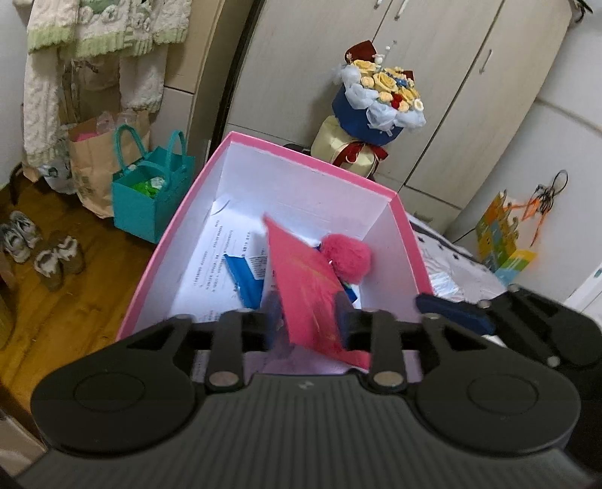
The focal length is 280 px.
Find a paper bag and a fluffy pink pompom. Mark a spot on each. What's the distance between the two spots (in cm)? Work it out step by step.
Paper bag: pixel (93, 161), depth ≈ 69.5 cm
Fluffy pink pompom: pixel (348, 259), depth ≈ 31.0 cm
Offset in the image plane ≈ 76.7 cm
Depth offset = 69.5 − 31.0 = 38.5 cm
Straight-line distance = √(offset in the image plane² + depth offset²) = √(76.7² + 38.5²) = 85.8 cm
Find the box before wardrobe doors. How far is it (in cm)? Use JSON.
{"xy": [269, 169], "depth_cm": 30.4}
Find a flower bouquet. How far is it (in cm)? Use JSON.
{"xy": [376, 101], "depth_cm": 58.9}
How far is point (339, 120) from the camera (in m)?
0.684
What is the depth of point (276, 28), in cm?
68.3
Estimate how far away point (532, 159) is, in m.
0.779
